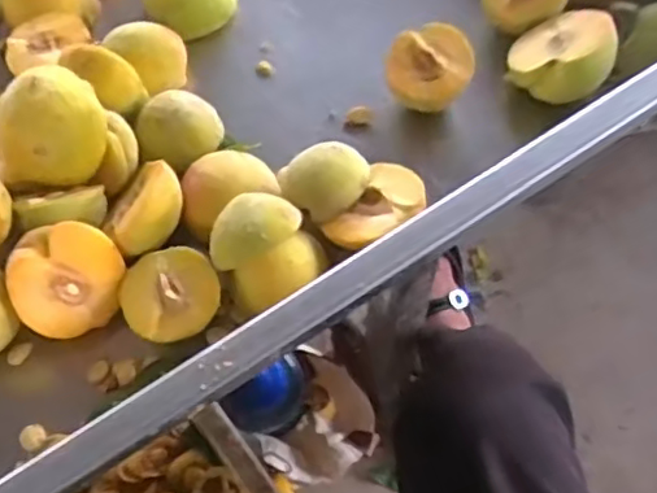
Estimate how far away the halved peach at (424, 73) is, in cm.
47.7
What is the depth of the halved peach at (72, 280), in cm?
42.5
